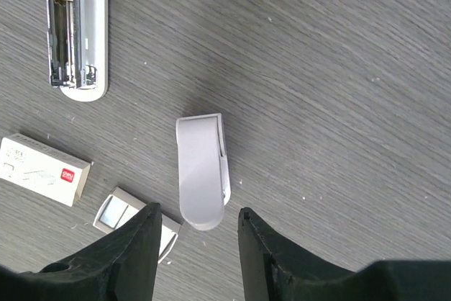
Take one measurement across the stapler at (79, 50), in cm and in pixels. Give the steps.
True span ≈ 3.3 cm
Opposite edges: (48, 50), (107, 50)
Span in pixels = 107 - 48 = 59 px
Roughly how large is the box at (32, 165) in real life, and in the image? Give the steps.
True span ≈ 5.7 cm
Opposite edges: (0, 152), (83, 186)
Span in pixels = √((83 - 0)² + (186 - 152)²) = 90 px
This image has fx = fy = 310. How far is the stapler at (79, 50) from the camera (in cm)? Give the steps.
Depth = focal length × true span / span in pixels = 310 × 3.3 / 59 = 17.3 cm
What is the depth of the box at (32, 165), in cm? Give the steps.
Depth = focal length × true span / span in pixels = 310 × 5.7 / 90 = 19.6 cm
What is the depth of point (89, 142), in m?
0.213
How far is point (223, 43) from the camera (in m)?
0.185
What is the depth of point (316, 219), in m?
0.220
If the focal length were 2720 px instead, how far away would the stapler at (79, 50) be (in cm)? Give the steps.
Depth = focal length × true span / span in pixels = 2720 × 3.3 / 59 = 152.1 cm
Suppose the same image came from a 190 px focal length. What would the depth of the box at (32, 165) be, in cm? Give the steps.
Depth = focal length × true span / span in pixels = 190 × 5.7 / 90 = 12.0 cm
